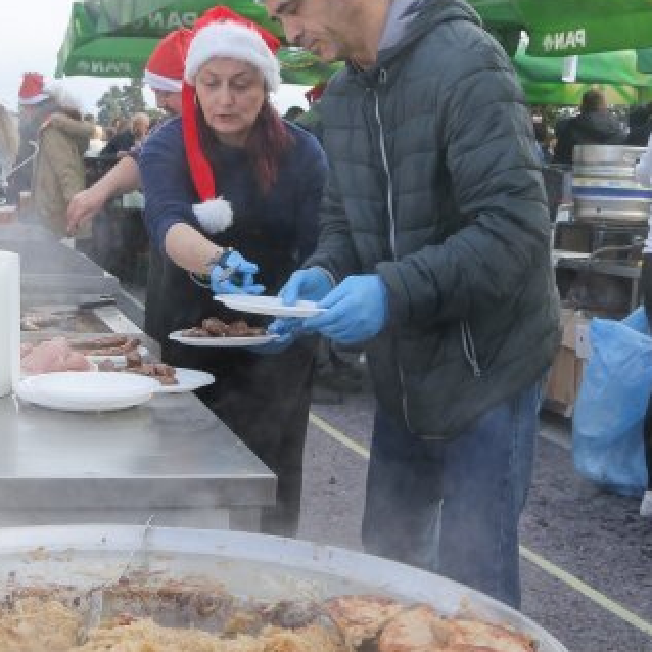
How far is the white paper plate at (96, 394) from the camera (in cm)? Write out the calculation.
Edge pixels: (14, 392), (158, 392)
True size ≈ 31.7 cm
Size in pixels = 158 - 14 = 144 px
Focal length ≈ 1140 px
Distance from the camera = focal length × true size / size in pixels = 1140 × 31.7 / 144 = 251.0 cm
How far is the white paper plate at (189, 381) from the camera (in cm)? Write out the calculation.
Edge pixels: (160, 383), (213, 383)
True size ≈ 13.4 cm
Size in pixels = 213 - 160 = 53 px
Distance from the camera = focal length × true size / size in pixels = 1140 × 13.4 / 53 = 288.2 cm
